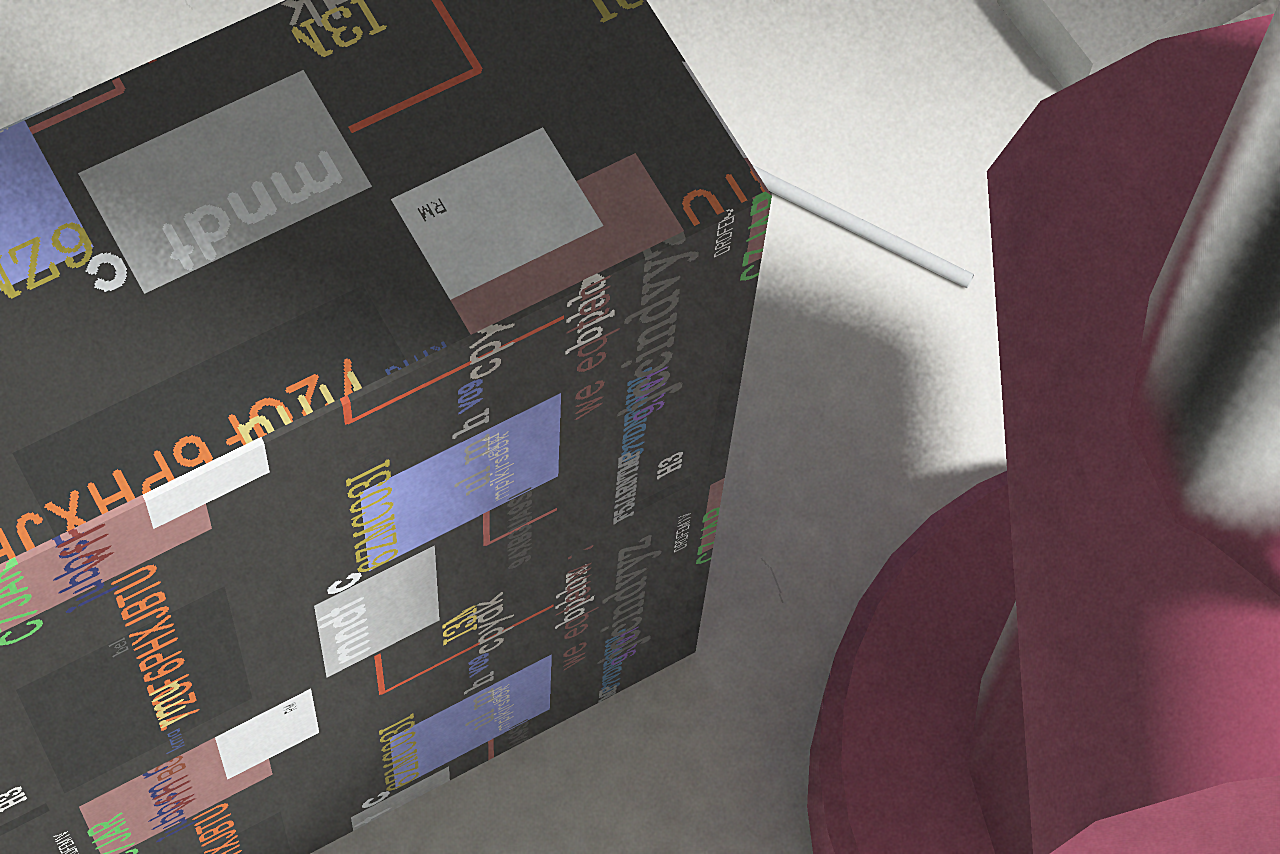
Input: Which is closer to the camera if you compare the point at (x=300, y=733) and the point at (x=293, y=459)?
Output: the point at (x=293, y=459)
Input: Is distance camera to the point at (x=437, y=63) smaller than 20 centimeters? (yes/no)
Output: no
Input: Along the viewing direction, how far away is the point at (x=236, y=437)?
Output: 44.1 centimeters
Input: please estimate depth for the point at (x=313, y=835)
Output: 62.2 centimeters
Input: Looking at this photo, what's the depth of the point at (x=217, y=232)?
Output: 45.3 centimeters
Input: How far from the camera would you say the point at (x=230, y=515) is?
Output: 45.8 centimeters
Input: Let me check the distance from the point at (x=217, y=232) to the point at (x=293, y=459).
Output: 3.5 centimeters
